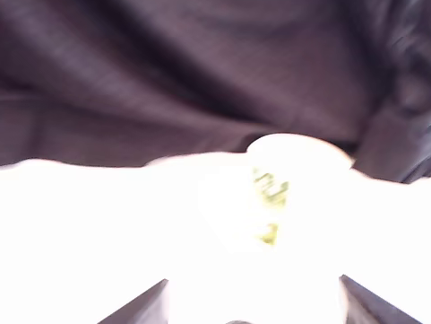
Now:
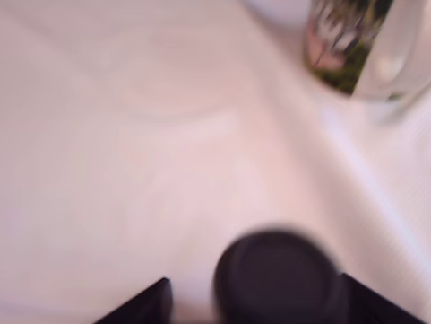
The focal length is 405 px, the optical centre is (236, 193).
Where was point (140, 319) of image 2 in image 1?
on the gripper
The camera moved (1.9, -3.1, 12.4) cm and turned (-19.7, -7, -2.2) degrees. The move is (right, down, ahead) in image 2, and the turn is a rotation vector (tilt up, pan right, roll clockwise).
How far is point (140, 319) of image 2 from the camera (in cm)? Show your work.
Same point in image 1: it moves with the camera, so can't triangulate
Estimated depth: about 10.4 cm
